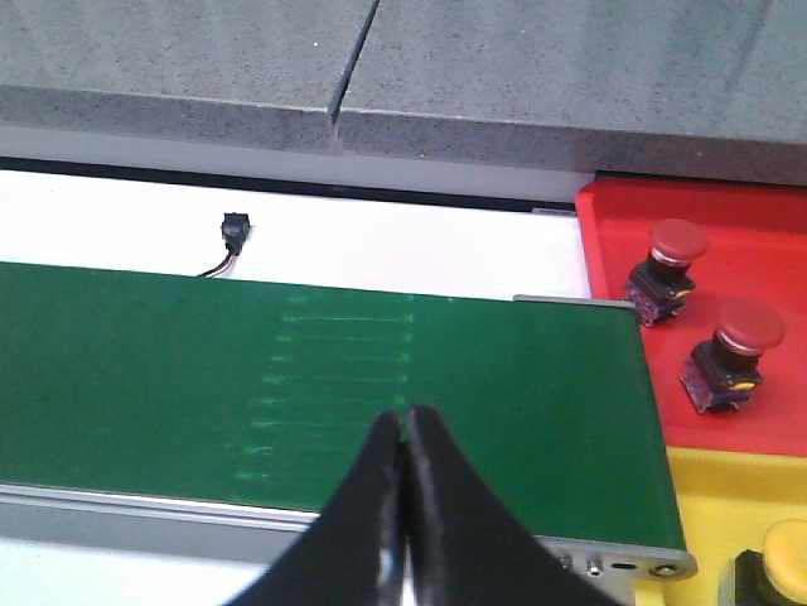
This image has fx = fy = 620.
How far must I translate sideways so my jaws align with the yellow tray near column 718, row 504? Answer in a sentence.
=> That's 184mm to the right.
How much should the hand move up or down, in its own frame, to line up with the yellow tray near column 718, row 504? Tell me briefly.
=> 179mm down relative to the gripper axis.
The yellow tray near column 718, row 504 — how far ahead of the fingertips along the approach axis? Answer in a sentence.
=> I'd say 207mm.
